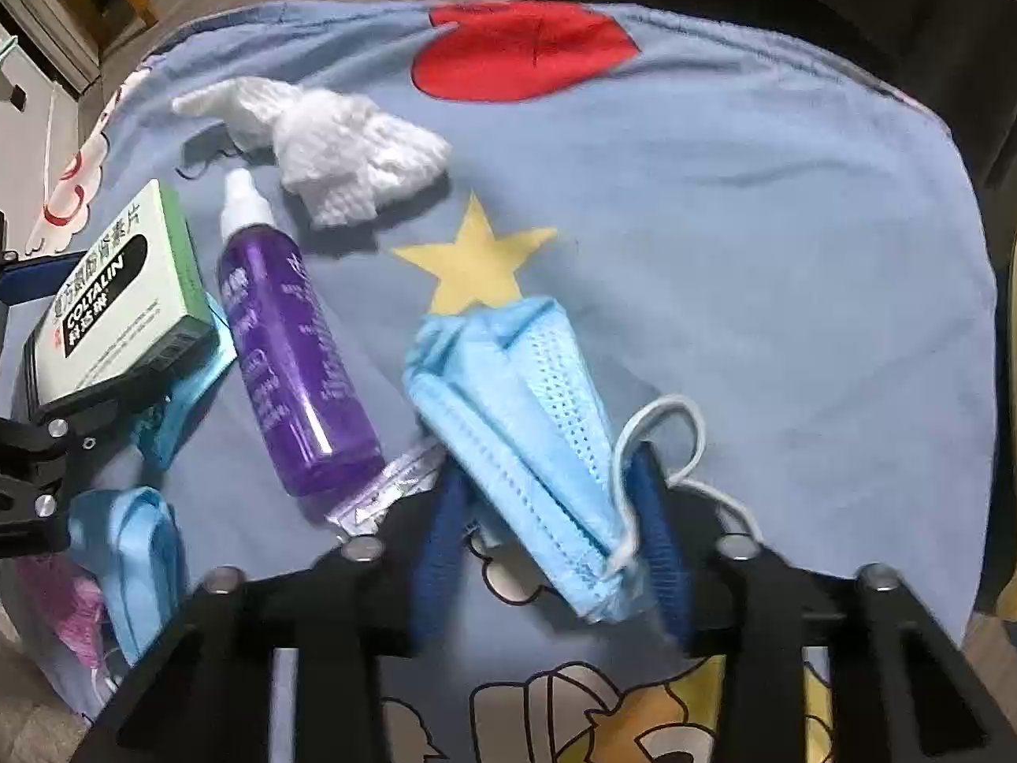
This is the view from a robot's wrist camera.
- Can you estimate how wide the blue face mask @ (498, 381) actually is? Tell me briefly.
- For the blue face mask @ (498, 381), the width is 0.033 meters.
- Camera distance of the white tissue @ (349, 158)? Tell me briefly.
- Along the camera's viewing axis, the white tissue @ (349, 158) is 0.139 meters out.
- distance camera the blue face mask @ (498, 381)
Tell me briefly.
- The blue face mask @ (498, 381) has a depth from the camera of 0.116 meters.
